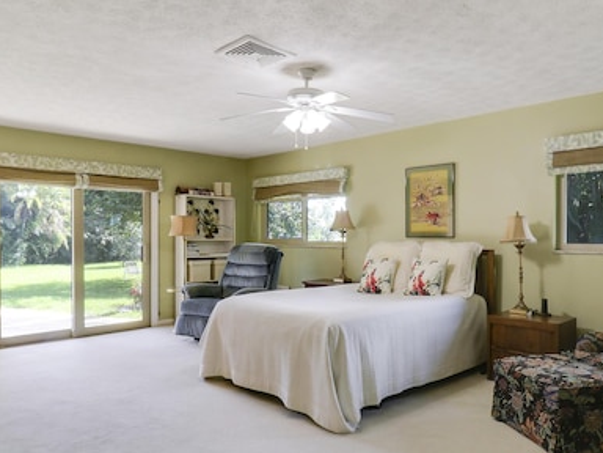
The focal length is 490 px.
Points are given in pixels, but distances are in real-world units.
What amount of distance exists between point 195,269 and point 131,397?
3243mm

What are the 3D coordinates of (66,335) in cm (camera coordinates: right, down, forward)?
(-275, 131, 602)

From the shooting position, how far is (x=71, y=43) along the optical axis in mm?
3234

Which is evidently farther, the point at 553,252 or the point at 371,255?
the point at 371,255

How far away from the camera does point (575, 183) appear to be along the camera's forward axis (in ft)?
13.2

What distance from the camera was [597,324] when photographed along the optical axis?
3.74 meters

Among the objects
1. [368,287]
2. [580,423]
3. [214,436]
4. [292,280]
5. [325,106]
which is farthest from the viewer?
[292,280]

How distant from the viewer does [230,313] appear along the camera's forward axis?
3.94 metres

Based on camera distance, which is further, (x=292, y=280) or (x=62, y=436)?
(x=292, y=280)

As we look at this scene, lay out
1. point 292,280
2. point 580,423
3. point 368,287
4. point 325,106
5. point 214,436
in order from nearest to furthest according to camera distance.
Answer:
point 580,423
point 214,436
point 325,106
point 368,287
point 292,280

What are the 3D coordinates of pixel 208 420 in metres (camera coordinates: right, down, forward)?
(-0.60, 1.28, 3.20)

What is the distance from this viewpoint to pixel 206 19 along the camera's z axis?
2811 millimetres

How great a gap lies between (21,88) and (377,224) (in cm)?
354

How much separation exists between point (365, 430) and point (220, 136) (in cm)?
400

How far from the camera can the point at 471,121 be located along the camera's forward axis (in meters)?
4.69

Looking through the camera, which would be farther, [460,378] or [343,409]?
[460,378]

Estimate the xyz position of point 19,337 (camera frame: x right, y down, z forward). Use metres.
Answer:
(-3.11, 1.26, 5.72)

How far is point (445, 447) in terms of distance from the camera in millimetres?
2652

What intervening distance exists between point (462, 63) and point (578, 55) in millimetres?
740

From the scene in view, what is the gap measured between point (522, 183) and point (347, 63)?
202 centimetres

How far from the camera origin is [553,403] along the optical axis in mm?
2459

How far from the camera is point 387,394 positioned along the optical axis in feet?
10.8

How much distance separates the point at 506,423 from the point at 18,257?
5.28 meters
